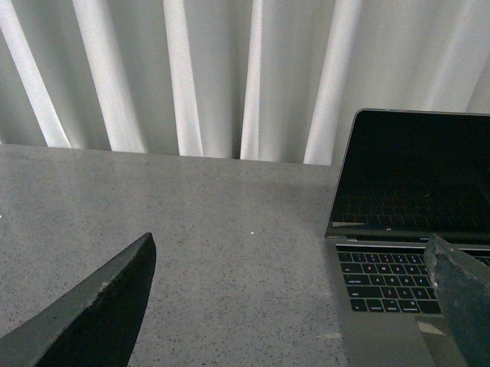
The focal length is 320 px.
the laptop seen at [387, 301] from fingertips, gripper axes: Right 5.7 inches, then down 9.7 inches, then forward 7.0 inches
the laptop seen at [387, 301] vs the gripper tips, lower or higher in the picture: Lower
